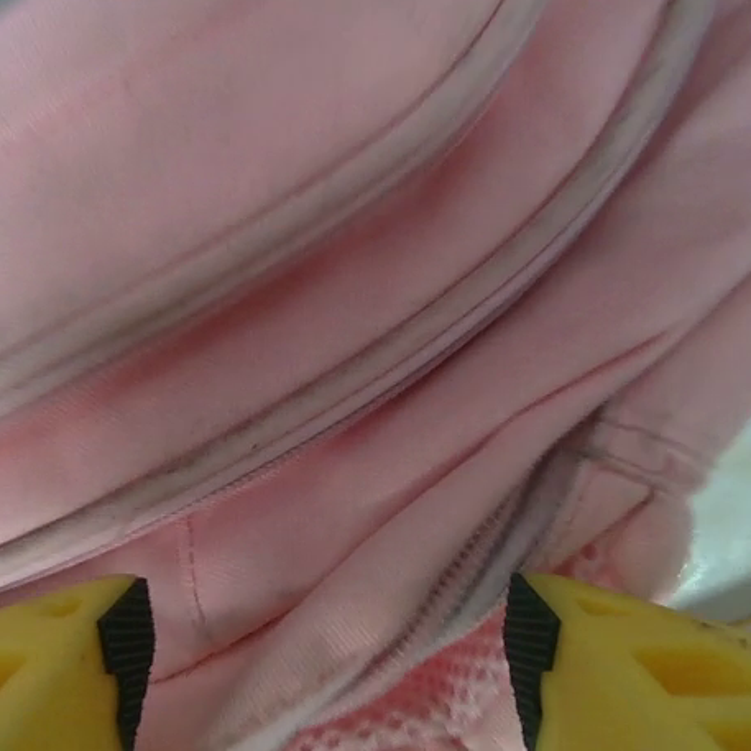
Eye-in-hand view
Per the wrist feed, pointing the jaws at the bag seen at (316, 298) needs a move up.
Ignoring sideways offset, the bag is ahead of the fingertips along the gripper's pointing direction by 3 centimeters.
